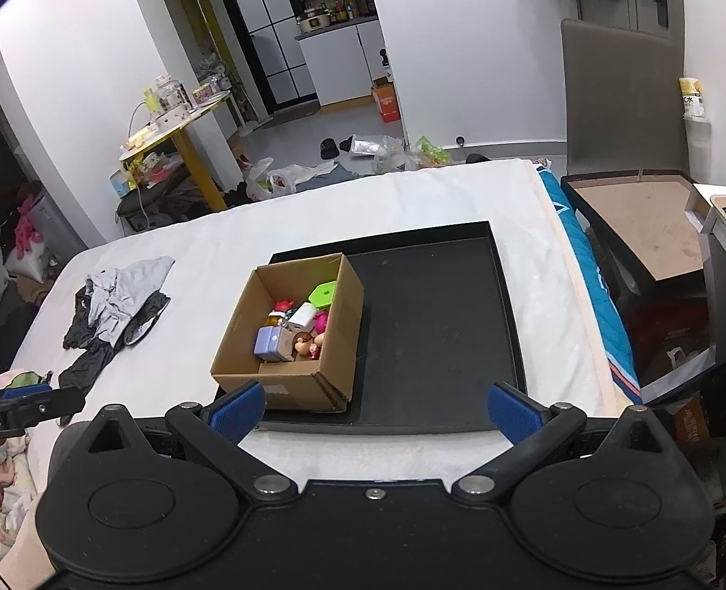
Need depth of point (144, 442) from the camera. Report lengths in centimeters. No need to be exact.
6 cm
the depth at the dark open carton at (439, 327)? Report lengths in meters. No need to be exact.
0.49 m
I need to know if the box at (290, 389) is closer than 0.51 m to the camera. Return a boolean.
true
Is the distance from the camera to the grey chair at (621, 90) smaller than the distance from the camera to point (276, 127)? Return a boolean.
true
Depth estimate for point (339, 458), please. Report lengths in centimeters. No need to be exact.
40 cm
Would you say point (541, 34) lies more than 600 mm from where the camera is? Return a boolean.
true
